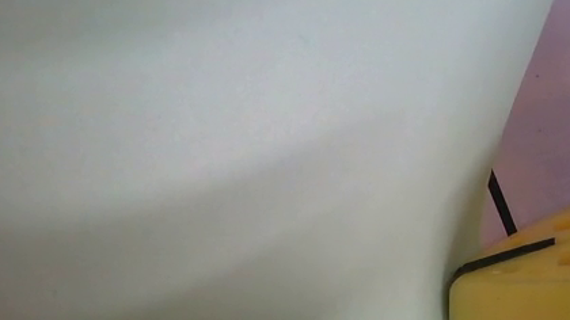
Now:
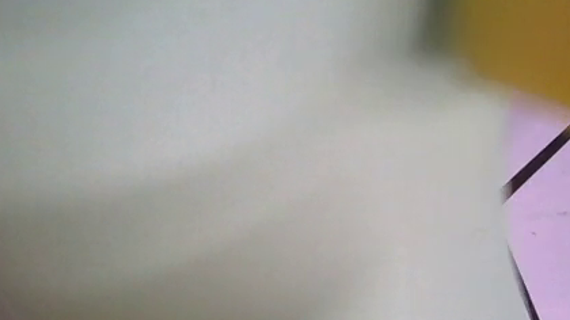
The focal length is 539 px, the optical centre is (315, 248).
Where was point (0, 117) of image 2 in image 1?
[20, 235]
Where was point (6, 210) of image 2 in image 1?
out of view
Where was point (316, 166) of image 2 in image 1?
[348, 258]
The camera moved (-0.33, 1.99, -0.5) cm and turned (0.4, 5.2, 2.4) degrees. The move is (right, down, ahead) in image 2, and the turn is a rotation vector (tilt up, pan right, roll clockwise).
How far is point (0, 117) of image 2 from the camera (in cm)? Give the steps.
Match in image 1: (20, 235)
Lens distortion: small
Without the rotation = (20, 235) rotated by (-0.4, -5.2, -2.4) degrees = (-47, 252)
Disparity in y = 252 - 117 = 135 px
Pixels from centre = 252 - 248 = 4 px
Depth = (focal length · move down - pixels from centre · move ahead) / disparity = (539 · 1.99 - 4 · (-0.5)) / 135 = (1072.61 - (-2)) / 135 = 1074.61 / 135 = 8.0 cm
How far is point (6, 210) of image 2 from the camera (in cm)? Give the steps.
Match in image 1: out of view, so can't triangulate
Estimated depth ≈ 7.8 cm
